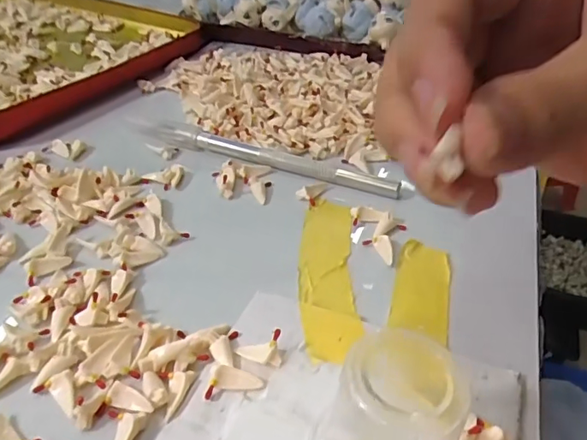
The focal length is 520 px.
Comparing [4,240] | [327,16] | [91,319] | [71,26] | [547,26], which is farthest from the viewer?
[71,26]

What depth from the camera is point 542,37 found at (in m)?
0.138

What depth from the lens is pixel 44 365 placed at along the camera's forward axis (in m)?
0.155

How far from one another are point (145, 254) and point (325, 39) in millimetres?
235

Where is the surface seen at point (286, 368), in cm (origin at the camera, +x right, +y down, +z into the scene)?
(-0.2, 4.4, 15.5)

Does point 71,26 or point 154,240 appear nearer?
point 154,240

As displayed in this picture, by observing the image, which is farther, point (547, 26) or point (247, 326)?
point (247, 326)

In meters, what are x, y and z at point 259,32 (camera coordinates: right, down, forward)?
(-0.025, -0.138, 0.382)

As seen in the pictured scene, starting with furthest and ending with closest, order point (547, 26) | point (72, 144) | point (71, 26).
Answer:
point (71, 26)
point (72, 144)
point (547, 26)

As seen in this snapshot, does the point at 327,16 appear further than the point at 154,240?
Yes

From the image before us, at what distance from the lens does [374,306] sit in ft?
0.603

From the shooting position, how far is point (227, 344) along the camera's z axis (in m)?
0.162

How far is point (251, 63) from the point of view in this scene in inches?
13.55

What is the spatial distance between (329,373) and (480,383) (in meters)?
0.046

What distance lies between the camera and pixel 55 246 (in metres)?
0.196

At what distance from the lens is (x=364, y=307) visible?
0.601ft

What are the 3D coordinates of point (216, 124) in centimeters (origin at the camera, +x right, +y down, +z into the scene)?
(-4.2, -5.1, 28.0)

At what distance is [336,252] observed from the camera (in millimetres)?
206

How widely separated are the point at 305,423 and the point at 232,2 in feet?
1.095

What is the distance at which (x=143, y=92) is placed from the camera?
1.038 feet

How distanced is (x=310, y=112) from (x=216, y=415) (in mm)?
185

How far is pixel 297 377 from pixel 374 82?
221 millimetres

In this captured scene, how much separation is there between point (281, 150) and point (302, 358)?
124mm
